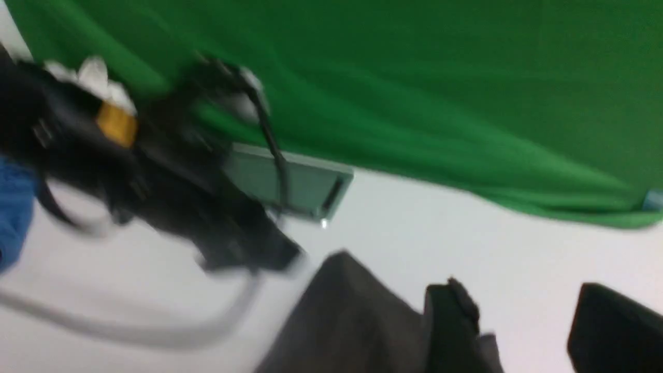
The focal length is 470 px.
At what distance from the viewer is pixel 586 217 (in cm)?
59.2

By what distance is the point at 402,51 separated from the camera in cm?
56.5

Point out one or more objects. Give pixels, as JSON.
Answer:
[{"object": "orange-yellow band", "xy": [117, 125]}]

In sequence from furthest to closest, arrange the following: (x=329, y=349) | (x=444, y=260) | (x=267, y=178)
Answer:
1. (x=267, y=178)
2. (x=444, y=260)
3. (x=329, y=349)

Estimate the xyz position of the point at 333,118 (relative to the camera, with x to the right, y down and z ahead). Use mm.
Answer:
(-11, -109, 665)

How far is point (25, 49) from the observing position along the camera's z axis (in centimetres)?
80.2

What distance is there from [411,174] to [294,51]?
0.232m

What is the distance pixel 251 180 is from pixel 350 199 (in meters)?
0.152

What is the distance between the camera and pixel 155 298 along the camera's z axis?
561 millimetres

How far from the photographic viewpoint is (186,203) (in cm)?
30.2

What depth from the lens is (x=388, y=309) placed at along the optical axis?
52.4 cm

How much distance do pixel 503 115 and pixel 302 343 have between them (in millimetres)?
355

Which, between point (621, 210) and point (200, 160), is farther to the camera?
point (621, 210)

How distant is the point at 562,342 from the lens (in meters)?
0.489

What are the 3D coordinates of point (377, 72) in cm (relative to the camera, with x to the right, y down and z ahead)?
(4.6, -15.5, 59.4)

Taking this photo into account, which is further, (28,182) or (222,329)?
(28,182)

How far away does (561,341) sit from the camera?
0.490 m

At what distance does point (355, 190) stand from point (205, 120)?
0.885 ft
